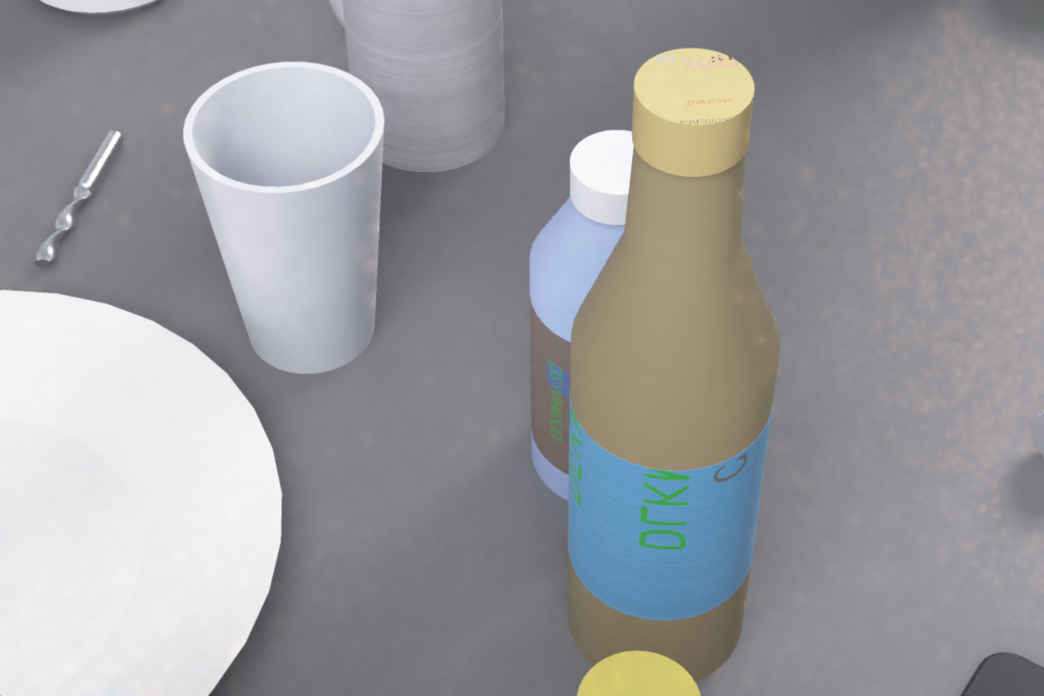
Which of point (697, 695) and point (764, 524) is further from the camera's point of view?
point (764, 524)

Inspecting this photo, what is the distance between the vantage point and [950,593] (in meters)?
0.635

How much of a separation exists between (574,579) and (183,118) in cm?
32.1

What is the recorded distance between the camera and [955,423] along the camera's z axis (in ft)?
2.253

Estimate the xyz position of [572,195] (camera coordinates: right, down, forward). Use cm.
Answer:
(1.6, -4.8, 58.1)

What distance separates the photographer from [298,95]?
2.221 ft

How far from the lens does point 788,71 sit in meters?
0.827

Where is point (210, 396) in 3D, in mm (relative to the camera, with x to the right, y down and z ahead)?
(-114, 18, 676)

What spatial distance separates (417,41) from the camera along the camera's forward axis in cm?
73.3

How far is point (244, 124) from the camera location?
678mm

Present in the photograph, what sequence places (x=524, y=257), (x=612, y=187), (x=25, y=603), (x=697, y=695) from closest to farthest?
(x=697, y=695)
(x=612, y=187)
(x=25, y=603)
(x=524, y=257)

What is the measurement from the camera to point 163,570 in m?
0.637

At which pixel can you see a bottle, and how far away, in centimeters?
[672, 385], 50.4 centimeters

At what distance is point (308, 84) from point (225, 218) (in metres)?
0.064

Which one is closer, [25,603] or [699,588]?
[699,588]

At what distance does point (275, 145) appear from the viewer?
69.0cm

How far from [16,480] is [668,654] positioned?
0.809 feet

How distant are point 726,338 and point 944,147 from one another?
32.8cm
